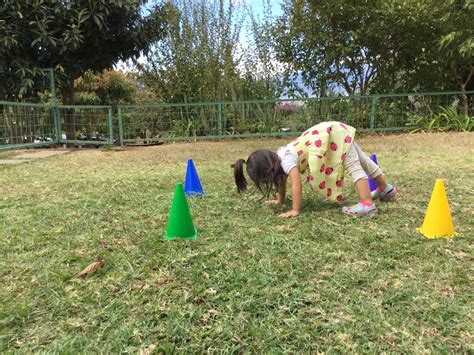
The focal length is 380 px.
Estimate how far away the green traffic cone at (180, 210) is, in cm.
227.7
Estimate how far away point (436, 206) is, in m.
2.242
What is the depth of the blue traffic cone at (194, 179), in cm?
350.0
